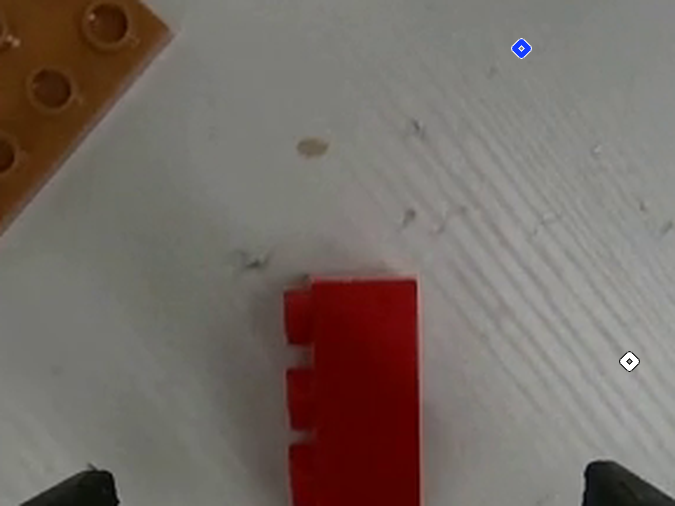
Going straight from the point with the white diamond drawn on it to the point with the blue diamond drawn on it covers 72 mm.
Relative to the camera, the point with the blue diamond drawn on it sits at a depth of 198 mm.
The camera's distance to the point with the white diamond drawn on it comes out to 203 mm.
